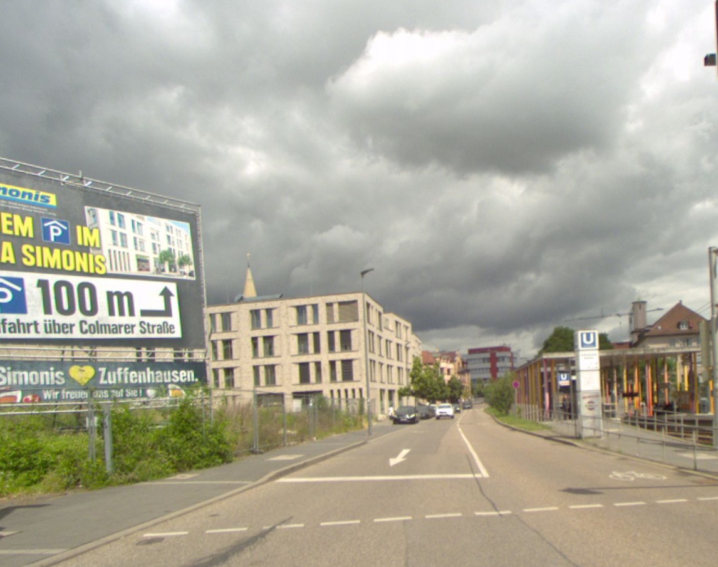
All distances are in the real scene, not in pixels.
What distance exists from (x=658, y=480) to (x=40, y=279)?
49.0ft

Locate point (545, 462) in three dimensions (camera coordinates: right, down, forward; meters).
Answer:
(4.95, 4.65, 13.97)

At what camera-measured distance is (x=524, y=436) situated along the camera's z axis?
79.1 feet

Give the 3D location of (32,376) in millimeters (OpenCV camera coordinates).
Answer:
(-7577, 2389, 15099)

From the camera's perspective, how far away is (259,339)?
71.0m

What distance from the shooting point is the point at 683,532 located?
6.00 meters

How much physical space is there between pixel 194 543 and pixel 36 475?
243 inches

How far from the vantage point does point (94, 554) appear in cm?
674

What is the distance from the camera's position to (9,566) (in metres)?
6.51

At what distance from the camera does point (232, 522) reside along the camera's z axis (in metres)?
8.31

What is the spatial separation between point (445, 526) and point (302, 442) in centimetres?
1639

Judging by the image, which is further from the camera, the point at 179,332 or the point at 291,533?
the point at 179,332

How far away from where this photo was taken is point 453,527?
7.00 m

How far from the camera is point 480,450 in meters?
17.9

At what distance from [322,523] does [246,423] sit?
12.8m

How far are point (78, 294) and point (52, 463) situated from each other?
527cm

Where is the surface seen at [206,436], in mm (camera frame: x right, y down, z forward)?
(-3699, 3864, 14676)

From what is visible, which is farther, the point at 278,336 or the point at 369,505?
the point at 278,336

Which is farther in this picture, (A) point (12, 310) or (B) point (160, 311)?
(B) point (160, 311)

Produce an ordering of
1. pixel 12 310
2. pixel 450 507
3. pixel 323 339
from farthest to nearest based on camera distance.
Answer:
pixel 323 339
pixel 12 310
pixel 450 507

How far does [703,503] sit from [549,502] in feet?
8.00

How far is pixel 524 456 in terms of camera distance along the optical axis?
51.5ft

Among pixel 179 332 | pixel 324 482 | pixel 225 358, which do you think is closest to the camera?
pixel 324 482
